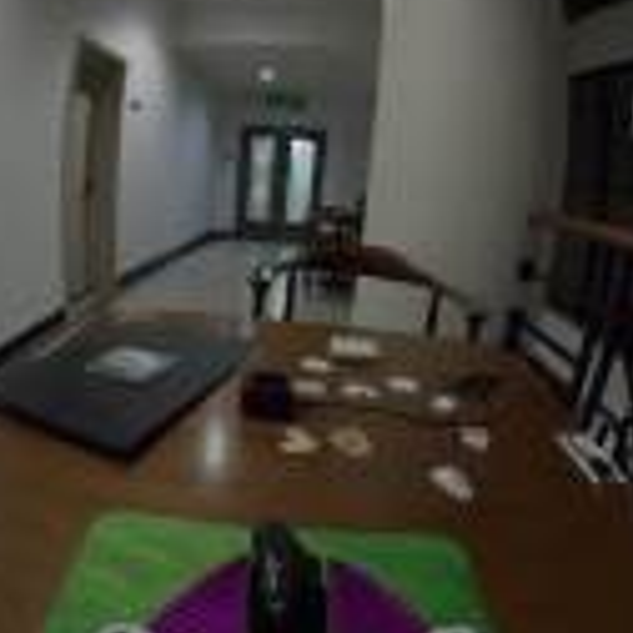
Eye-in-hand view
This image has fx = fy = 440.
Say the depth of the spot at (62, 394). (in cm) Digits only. 39.0
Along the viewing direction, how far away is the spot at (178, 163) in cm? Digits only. 480.3
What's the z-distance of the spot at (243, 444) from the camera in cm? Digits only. 37.1
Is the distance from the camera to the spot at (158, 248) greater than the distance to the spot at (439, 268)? yes
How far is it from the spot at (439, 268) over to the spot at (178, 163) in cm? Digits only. 416.6
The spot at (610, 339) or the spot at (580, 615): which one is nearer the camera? spot at (580, 615)
